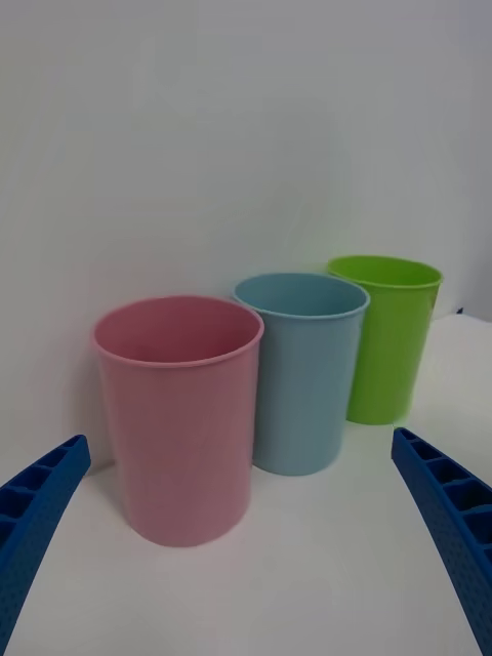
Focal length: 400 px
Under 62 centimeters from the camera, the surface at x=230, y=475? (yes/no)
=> Yes
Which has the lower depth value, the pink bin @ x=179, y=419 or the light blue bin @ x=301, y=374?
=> The pink bin
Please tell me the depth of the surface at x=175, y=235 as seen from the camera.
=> 47.1 centimeters
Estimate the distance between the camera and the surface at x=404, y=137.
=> 65.6 centimeters
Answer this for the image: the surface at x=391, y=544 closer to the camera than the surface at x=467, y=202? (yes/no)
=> Yes
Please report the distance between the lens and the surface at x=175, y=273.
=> 48.7 centimeters
